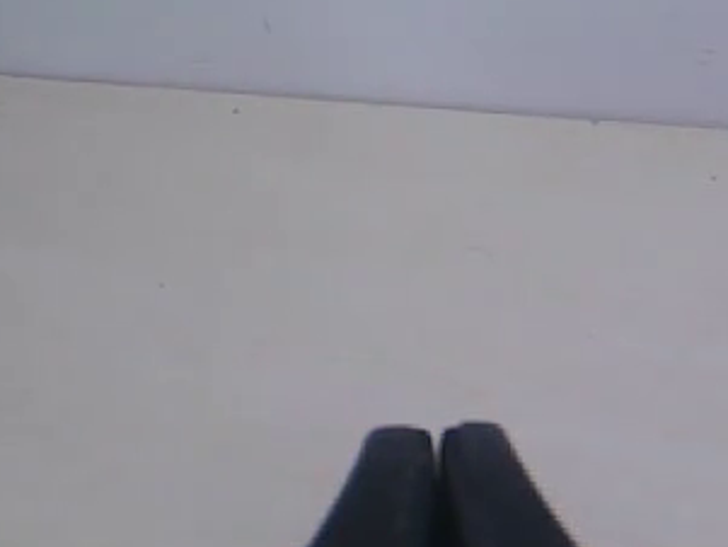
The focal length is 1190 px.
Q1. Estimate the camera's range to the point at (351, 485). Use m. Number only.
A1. 0.104

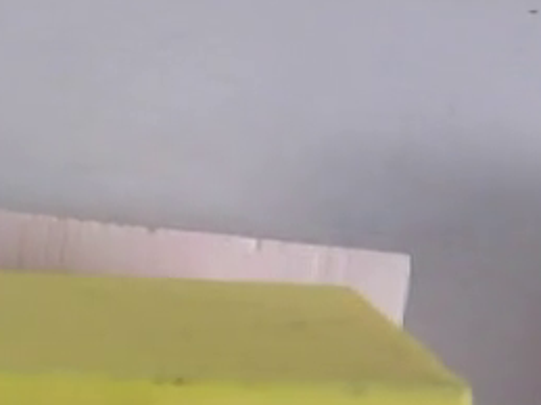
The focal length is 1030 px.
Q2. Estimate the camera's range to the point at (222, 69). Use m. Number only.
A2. 0.261

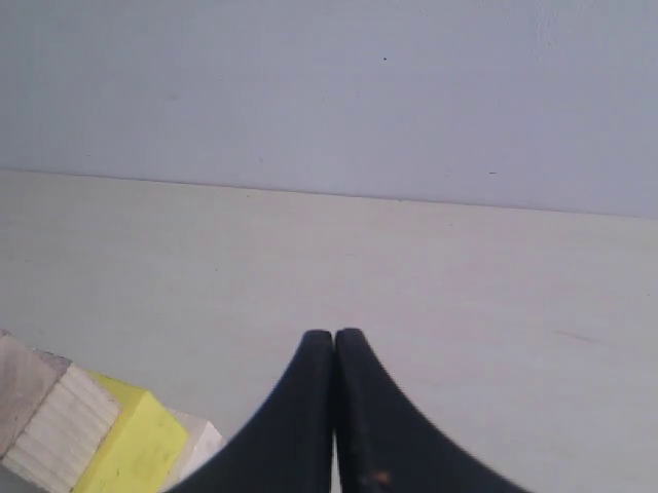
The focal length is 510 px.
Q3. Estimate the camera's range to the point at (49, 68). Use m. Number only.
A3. 0.614

